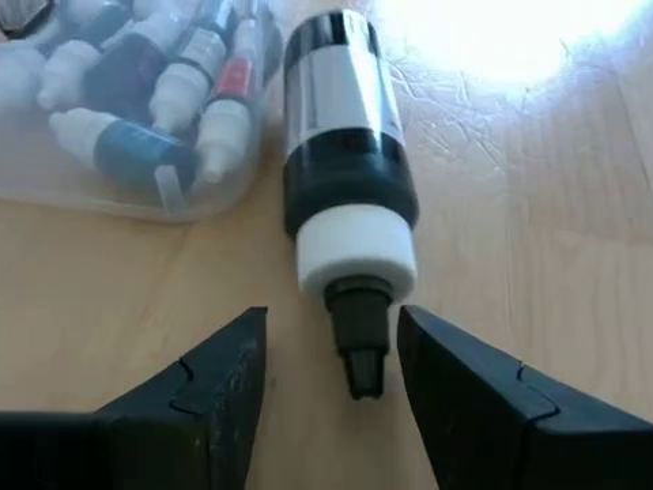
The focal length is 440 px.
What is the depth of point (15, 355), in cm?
11.1
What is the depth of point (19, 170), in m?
0.140
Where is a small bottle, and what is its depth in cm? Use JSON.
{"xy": [350, 204], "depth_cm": 10.5}
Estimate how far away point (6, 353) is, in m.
0.112
